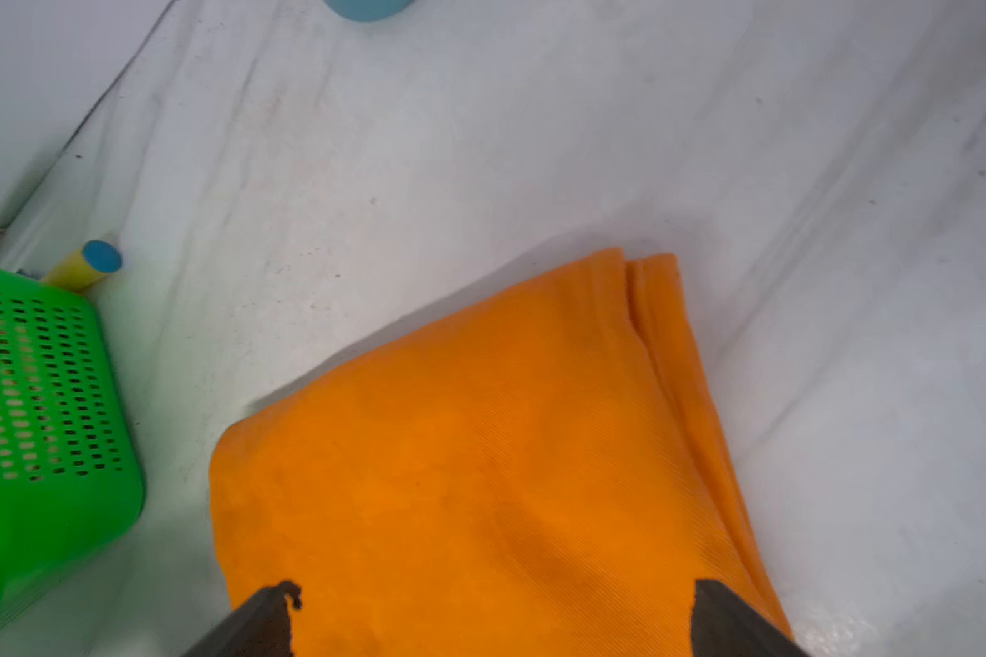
fingertip-to-cloth located at (490, 490) distance: 90 mm
